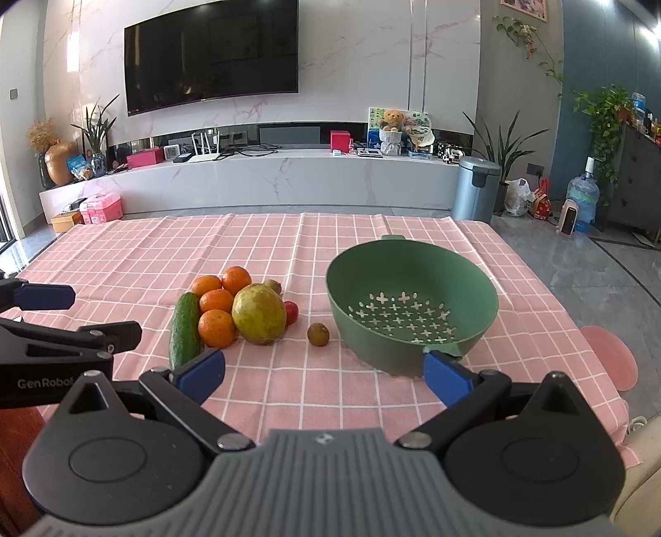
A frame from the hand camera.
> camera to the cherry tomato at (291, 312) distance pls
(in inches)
The camera is 14.7 inches from the cherry tomato at (291, 312).
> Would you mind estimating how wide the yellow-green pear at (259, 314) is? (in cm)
Approximately 5.9 centimetres.
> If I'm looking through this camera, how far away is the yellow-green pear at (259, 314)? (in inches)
Maybe 12.6 inches.
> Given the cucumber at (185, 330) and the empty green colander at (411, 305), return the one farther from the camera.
The empty green colander, it's more distant.
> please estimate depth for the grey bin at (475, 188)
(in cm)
About 140.2 centimetres.
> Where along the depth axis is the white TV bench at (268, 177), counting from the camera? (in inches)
It's 67.7 inches away.
